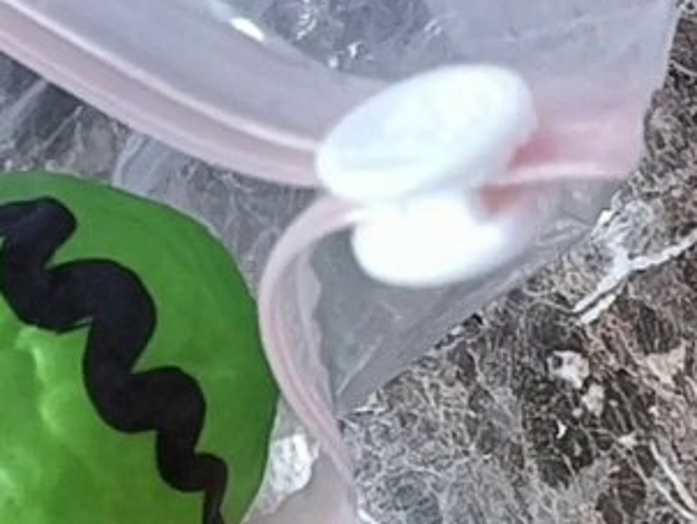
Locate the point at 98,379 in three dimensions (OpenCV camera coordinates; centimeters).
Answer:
(-3.5, 1.7, 10.7)

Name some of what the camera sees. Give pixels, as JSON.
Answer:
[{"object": "white slider", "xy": [430, 132]}]

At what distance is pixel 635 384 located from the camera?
268mm

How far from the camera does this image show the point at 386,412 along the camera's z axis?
0.315m

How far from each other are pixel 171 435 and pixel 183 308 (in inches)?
0.76

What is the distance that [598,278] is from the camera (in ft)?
0.936

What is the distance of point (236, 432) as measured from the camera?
0.120 meters

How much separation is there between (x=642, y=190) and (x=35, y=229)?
23.3cm

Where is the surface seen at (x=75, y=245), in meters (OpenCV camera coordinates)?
(-0.042, -0.002, 0.116)

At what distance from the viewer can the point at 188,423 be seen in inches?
4.48

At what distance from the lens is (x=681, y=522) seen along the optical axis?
0.806 feet

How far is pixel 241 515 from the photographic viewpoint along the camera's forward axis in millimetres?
126

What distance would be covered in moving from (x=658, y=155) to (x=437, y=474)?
147mm

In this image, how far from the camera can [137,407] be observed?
10.9cm
